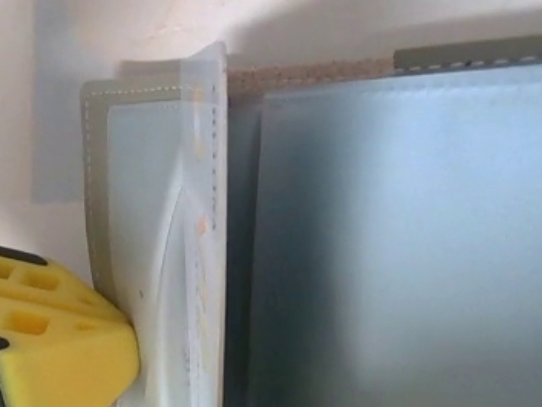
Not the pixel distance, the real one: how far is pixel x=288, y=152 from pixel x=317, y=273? 0.7 inches.
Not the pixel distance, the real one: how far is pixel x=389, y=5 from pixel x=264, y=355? 2.3 inches.
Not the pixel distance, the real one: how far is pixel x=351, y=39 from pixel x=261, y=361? 2.1 inches.
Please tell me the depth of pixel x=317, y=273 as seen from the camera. 3.4 inches.
